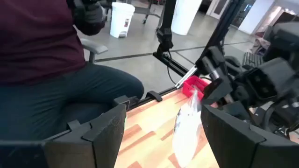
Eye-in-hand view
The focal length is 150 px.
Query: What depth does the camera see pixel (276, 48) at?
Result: ~242 mm
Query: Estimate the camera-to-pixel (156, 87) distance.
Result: ~2081 mm
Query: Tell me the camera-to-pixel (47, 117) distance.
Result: ~517 mm
